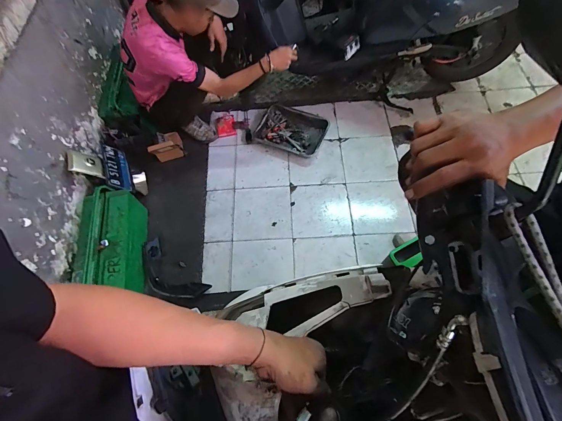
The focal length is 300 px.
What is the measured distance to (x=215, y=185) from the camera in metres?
1.599

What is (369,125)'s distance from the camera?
174.6cm

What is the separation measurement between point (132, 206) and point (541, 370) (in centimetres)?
144.9

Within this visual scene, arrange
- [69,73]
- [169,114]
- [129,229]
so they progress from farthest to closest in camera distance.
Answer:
[169,114], [69,73], [129,229]

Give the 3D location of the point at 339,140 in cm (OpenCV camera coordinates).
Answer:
(33.6, -40.1, 168.8)

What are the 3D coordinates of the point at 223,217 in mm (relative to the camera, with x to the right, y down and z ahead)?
(-295, 38, 1529)

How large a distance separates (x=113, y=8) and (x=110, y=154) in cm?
107.4

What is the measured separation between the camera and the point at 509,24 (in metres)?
1.403

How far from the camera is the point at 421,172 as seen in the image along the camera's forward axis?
0.336m

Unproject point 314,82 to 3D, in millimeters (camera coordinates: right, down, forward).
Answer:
(212, -805, 1863)

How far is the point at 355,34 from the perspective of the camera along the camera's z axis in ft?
4.709

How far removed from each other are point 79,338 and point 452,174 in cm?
42.1

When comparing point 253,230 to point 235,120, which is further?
point 235,120

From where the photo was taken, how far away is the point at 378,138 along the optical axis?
1690 mm

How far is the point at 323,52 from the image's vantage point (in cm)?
159.0

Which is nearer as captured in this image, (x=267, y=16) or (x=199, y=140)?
(x=267, y=16)

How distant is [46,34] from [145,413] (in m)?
1.641

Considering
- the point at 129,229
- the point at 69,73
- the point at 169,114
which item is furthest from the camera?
the point at 169,114

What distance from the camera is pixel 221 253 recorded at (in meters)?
1.447

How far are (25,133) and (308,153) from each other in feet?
4.094

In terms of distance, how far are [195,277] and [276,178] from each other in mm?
651

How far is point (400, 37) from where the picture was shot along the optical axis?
1.387m

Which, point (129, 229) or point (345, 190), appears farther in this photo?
point (345, 190)
